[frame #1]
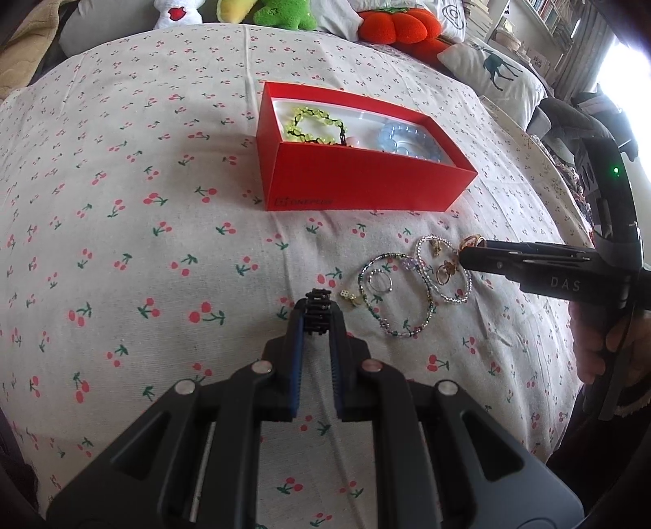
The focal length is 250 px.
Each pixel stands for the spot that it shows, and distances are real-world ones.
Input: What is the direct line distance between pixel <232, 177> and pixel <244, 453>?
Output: Somewhere around 0.167 m.
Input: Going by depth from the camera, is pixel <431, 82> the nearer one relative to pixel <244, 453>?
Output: No.
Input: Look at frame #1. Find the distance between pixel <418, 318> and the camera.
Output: Maybe 0.154 m.
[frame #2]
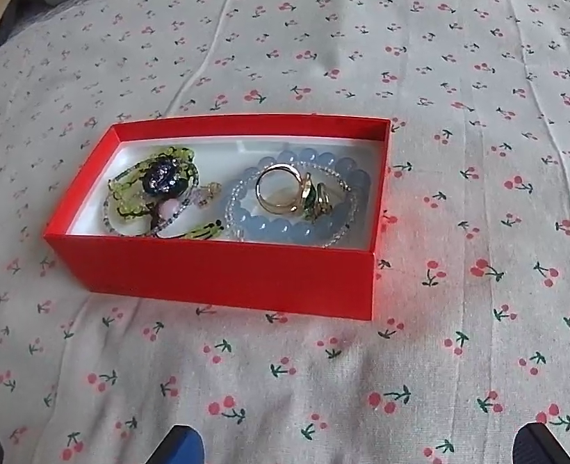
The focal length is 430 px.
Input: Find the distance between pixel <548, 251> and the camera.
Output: Pixel <548, 251> sits about 0.209 m away.
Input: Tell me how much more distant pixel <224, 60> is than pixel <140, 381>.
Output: 0.179 m.
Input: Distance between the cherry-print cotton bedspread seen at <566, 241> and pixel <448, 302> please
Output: I'd say 0.089 m.
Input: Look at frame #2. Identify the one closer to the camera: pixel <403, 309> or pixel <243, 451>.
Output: Pixel <243, 451> is closest.
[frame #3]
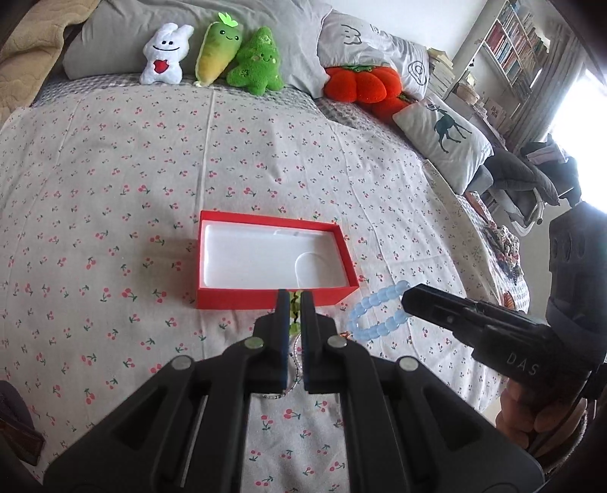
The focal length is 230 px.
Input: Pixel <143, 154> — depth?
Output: About 0.303 m from the camera.
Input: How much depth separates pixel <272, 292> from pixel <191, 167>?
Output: Pixel <191, 167> sits 0.110 m further back.
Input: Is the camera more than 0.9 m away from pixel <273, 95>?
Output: No.
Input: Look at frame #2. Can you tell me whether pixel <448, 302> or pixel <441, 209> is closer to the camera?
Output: Pixel <448, 302>, I think.
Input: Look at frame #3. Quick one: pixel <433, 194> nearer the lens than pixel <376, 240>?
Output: No.
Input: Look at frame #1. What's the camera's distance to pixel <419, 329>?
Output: It's roughly 0.149 m from the lens.
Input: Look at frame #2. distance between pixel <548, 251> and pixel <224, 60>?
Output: About 0.322 m apart.
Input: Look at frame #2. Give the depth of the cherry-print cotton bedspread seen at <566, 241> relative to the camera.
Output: 0.211 m or so.
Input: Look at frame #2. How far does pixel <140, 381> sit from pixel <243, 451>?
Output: I'd say 0.069 m.
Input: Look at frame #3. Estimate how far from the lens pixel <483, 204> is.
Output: Pixel <483, 204> sits about 0.751 m away.
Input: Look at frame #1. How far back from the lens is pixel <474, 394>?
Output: 0.124 m or so.
